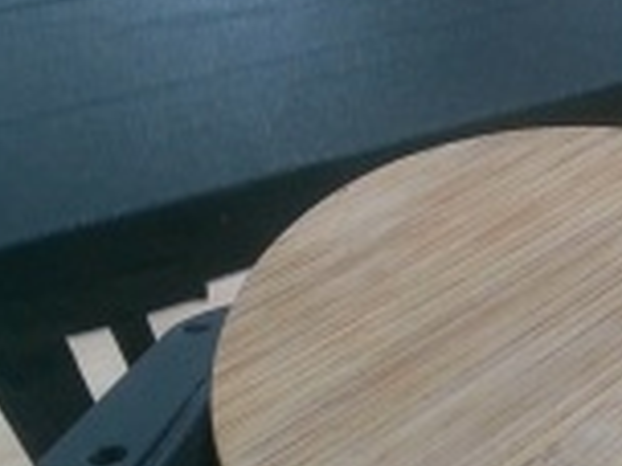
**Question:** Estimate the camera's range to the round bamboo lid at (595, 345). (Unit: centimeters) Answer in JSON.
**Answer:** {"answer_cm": 6.2}

